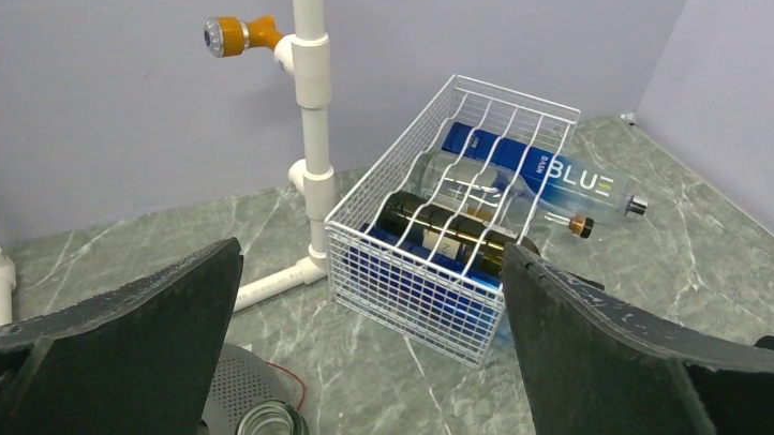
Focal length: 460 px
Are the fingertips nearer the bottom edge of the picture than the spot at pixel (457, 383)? no
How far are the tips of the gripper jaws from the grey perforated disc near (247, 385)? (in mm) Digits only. 356
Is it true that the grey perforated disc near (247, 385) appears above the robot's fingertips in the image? no
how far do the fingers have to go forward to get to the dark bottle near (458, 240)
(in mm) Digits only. 241
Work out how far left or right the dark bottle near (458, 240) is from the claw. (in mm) right 89
